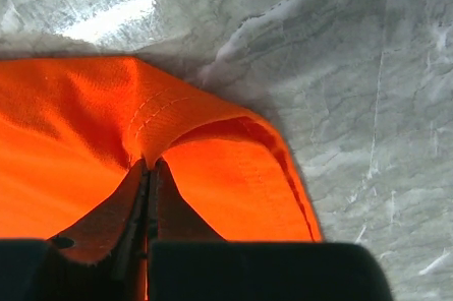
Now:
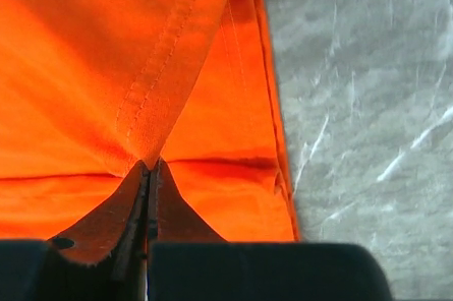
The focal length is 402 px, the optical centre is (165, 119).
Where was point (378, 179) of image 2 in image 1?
[420, 273]
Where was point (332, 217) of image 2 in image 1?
out of view
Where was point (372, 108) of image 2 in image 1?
[413, 219]
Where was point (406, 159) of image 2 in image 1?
[451, 257]
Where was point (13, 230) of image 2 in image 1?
out of view
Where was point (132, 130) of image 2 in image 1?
moved
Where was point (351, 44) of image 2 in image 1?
[391, 169]
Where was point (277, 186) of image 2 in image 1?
hidden
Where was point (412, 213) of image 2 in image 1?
out of view
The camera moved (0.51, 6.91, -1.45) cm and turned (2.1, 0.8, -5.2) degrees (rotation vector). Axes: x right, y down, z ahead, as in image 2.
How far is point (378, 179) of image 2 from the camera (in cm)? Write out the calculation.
Match in image 1: (420, 273)
Lens distortion: small
Corrected for the turn = (420, 273) rotated by (-2.1, -0.8, 5.2) degrees = (400, 311)
Parallax in y = 311 - 179 = 132 px
Pixels from centre = 311 - 119 = 192 px
Depth = (focal length * move down - pixels from centre * move ahead) / parallax = (402 * 6.91 - 192 * (-1.45)) / 132 = (2777.82 - (-278.4)) / 132 = 3056.22 / 132 = 23.2 cm
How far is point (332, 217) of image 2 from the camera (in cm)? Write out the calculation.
Match in image 1: out of view, so can't triangulate
Estimated depth ≈ 25.7 cm
